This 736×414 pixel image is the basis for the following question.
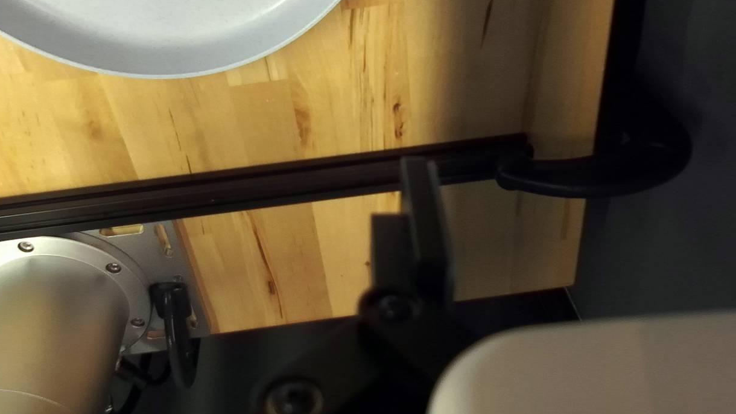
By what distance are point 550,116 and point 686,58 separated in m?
0.11

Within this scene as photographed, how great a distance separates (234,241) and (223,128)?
9.3 cm

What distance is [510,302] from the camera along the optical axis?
562 mm

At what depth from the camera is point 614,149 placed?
16.15 inches

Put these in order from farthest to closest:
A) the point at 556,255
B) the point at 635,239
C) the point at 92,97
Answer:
the point at 635,239
the point at 556,255
the point at 92,97

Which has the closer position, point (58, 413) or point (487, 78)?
point (58, 413)

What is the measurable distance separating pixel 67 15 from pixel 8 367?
0.19 metres

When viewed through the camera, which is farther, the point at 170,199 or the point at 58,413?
the point at 170,199

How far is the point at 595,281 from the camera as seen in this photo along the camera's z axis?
61.4 cm

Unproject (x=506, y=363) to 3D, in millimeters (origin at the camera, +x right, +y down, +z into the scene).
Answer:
(16, 18, 75)

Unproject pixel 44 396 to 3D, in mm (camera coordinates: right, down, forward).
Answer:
(-175, 103, 344)

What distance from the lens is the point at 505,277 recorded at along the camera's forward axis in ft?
1.62

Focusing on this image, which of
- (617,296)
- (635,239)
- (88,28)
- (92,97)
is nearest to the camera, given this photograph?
(88,28)

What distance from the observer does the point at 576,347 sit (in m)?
0.08

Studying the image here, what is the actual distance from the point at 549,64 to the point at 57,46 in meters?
0.28

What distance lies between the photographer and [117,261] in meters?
0.44

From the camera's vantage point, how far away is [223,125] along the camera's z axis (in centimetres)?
38.7

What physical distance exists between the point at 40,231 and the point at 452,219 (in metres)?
0.28

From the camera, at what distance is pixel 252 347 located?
712 mm

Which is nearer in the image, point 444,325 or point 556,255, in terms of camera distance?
point 444,325

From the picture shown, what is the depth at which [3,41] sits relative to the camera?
1.116 feet

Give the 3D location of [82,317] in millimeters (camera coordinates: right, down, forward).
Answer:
(-176, 68, 392)

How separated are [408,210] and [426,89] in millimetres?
274
